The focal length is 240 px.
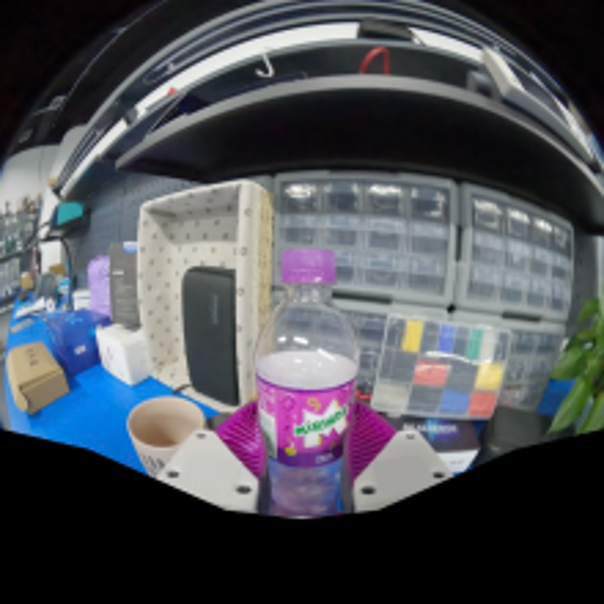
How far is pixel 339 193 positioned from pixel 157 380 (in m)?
0.476

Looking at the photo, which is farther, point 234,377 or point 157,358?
point 157,358

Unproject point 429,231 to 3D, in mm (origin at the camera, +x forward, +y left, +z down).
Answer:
(283, -173, -95)

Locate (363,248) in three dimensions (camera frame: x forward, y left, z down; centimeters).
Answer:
(32.2, -8.6, -7.5)

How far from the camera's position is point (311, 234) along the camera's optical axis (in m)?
0.344

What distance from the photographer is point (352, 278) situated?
1.103ft

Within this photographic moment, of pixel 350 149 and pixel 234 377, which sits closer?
pixel 234 377

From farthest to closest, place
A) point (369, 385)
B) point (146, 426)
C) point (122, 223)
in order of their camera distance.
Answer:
point (122, 223) → point (369, 385) → point (146, 426)

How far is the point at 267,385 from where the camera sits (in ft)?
0.339

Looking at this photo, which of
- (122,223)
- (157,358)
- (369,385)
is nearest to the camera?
(369,385)

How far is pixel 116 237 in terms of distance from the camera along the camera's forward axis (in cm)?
80.8

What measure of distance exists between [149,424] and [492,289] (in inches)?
19.33

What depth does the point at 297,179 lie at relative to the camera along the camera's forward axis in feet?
1.083

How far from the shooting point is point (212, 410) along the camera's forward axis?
0.352 m

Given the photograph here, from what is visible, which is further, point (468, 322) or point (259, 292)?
point (259, 292)

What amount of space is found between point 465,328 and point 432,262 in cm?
10.0

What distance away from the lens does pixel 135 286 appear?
43.9 cm

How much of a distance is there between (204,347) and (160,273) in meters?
0.195

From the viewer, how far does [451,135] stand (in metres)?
0.209

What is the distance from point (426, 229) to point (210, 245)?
345 mm

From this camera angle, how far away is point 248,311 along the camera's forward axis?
1.007ft

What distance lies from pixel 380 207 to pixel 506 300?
240 millimetres

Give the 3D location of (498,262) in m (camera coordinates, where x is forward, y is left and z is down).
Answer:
(0.252, -0.281, -0.057)
